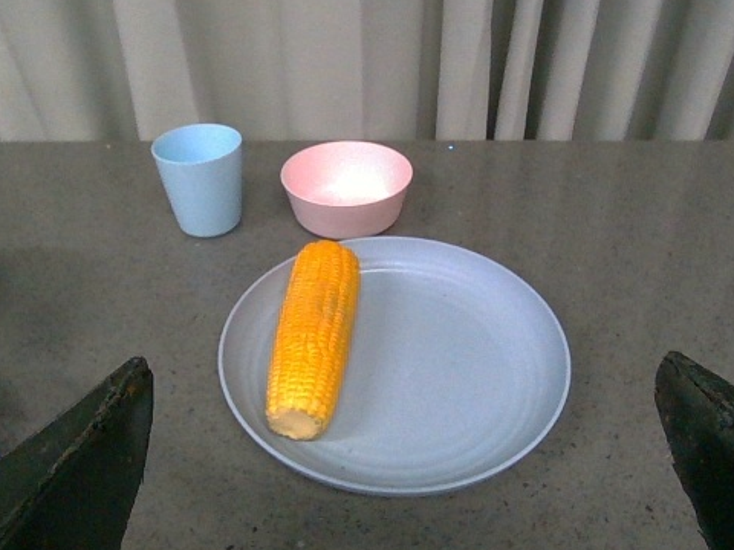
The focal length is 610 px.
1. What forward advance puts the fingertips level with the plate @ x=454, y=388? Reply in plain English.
21.5 centimetres along the approach axis.
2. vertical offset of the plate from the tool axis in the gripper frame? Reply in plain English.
21.3 centimetres down in the tool frame.
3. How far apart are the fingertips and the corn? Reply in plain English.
It measures 29.0 centimetres.
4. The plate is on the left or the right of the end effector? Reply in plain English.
I'd say right.
